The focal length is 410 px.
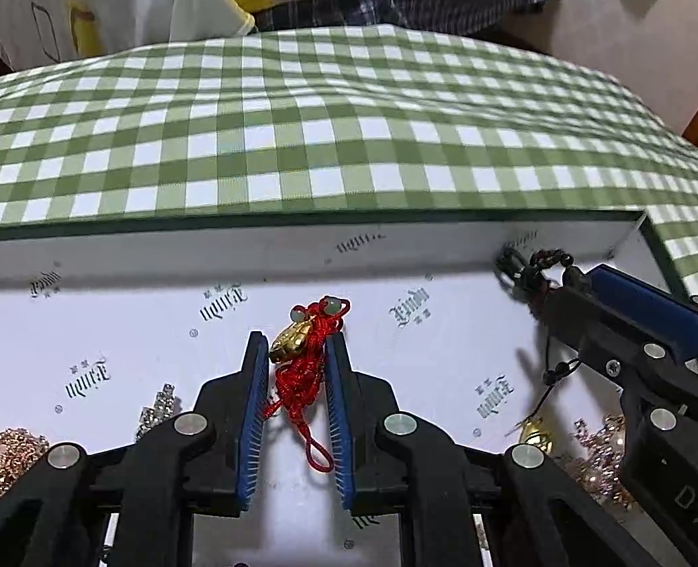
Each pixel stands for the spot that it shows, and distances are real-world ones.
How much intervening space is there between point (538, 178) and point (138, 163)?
211mm

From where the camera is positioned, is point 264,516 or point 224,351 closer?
point 264,516

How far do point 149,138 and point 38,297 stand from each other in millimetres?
98

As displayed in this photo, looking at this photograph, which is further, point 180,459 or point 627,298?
point 627,298

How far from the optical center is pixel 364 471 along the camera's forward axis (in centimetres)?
7.3

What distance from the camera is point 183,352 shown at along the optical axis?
0.440 ft

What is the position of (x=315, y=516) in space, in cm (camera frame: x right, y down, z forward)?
(-0.8, 7.3, 11.5)

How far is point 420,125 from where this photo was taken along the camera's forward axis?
203 millimetres

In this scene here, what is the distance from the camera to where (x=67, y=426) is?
0.365ft

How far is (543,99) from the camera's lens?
309mm

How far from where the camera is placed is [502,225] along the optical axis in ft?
0.505

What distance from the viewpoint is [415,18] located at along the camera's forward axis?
0.511 meters

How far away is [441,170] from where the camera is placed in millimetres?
196

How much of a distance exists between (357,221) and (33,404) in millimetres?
134

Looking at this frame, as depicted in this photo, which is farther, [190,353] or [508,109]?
[508,109]

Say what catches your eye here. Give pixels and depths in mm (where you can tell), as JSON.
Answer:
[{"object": "gold chain", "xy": [5, 458]}, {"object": "green checked desk", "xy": [297, 132], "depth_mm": 188}, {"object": "red knotted charm", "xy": [300, 381], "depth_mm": 124}, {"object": "white tray", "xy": [229, 252], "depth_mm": 139}]

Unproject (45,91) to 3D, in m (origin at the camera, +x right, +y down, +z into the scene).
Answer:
(-0.197, -0.124, 0.196)

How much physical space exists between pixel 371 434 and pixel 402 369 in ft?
0.210
